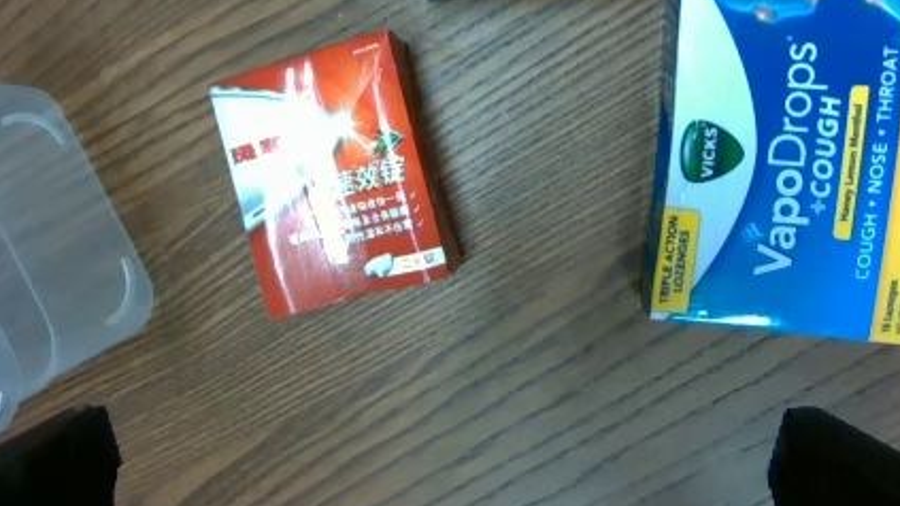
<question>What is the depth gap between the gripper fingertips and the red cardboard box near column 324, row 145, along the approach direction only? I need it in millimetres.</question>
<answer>151 millimetres</answer>
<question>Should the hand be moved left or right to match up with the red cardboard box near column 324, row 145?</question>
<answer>left</answer>
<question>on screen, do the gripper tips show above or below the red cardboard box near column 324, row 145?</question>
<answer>below</answer>
